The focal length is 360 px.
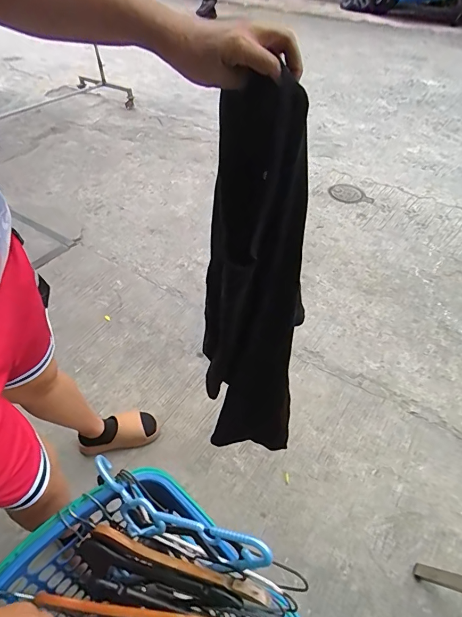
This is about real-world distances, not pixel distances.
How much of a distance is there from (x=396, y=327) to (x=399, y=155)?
143.5 cm

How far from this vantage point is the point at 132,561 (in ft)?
1.73

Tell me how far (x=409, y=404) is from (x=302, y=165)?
3.457 feet

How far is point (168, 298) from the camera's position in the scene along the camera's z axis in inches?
56.93

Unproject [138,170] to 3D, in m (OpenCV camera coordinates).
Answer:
(-0.508, -0.755, 1.993)

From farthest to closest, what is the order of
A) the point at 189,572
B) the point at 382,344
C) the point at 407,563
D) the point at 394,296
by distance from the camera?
the point at 394,296, the point at 382,344, the point at 407,563, the point at 189,572

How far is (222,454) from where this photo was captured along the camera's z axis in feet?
3.43

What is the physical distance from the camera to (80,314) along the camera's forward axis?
54.15 inches

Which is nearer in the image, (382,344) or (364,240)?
(382,344)

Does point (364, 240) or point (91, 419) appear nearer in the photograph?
point (91, 419)

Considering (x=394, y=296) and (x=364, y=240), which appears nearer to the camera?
(x=394, y=296)

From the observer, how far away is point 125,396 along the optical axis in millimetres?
1142

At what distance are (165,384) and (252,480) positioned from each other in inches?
15.67

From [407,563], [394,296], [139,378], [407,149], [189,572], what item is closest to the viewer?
[189,572]

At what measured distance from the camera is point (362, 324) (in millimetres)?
1422

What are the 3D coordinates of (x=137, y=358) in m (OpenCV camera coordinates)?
(-0.321, 0.172, 1.246)

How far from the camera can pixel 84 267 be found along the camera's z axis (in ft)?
5.14

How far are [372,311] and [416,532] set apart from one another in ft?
2.57

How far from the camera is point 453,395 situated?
1214mm

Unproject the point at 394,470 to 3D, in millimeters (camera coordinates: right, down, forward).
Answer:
(463, 459, 1035)

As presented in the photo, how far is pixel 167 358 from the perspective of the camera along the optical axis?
125.3 centimetres

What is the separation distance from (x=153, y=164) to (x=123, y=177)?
183 mm

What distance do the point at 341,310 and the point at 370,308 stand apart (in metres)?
0.12
